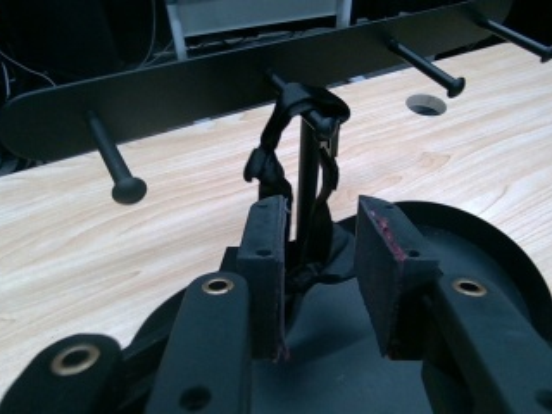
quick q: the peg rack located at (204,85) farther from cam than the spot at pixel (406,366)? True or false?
False

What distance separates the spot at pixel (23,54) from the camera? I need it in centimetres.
Close to 158.1 centimetres.

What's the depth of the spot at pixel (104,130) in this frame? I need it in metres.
I'd estimate 0.117 metres.

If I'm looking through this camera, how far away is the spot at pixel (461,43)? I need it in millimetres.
Maybe 199 millimetres.

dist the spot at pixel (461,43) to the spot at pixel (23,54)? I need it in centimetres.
That's roughly 188.5 centimetres.

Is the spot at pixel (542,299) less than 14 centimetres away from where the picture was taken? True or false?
False

